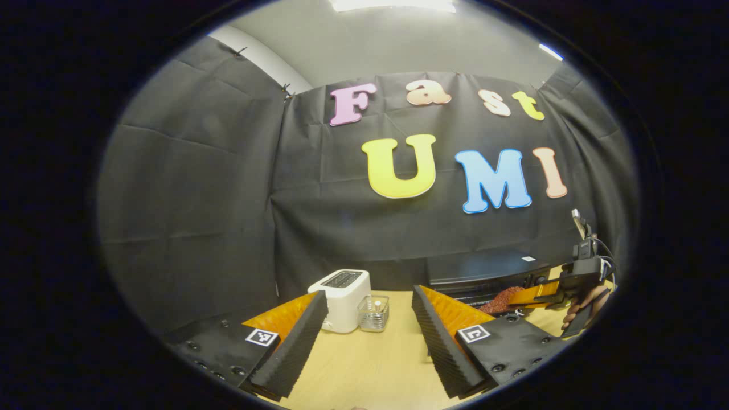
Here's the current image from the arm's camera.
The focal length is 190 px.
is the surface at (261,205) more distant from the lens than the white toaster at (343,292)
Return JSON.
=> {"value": true}
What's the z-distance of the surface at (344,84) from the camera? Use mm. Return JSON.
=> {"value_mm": 1034}
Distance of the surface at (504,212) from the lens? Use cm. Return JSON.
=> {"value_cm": 64.3}
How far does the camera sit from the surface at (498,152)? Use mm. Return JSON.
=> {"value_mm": 681}
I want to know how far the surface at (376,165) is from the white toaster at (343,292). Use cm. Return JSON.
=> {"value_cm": 62.6}
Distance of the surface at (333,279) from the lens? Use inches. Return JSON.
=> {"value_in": 20.8}
